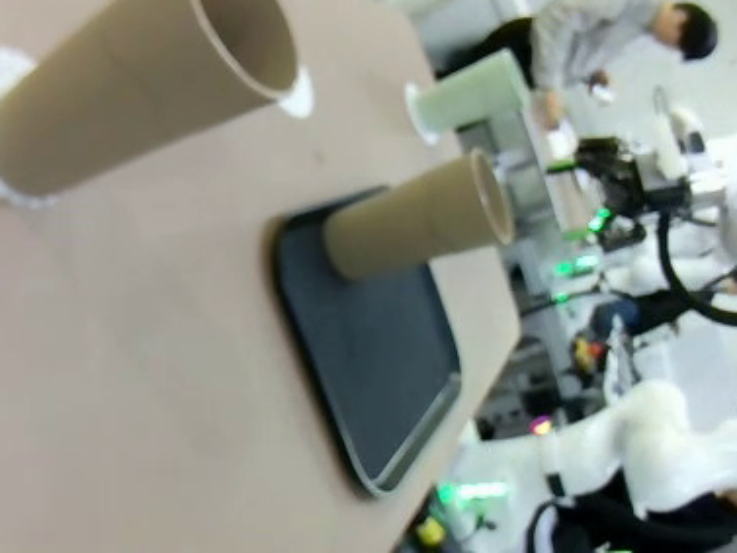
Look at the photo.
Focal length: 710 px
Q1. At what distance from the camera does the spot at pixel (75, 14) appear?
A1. Depth: 436 mm.

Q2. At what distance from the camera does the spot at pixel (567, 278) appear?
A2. Depth: 2769 mm.

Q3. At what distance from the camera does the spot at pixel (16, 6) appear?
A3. Depth: 389 mm.

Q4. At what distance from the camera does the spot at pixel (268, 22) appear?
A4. Depth: 345 mm.

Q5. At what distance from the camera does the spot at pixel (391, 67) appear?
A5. Depth: 1022 mm.

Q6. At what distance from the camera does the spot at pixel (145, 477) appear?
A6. Depth: 381 mm.

